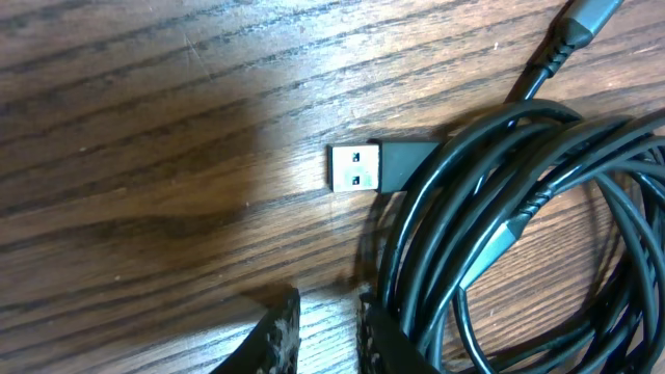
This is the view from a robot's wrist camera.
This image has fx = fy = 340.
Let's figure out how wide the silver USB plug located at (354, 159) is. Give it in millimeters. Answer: 14
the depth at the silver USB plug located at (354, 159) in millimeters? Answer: 90
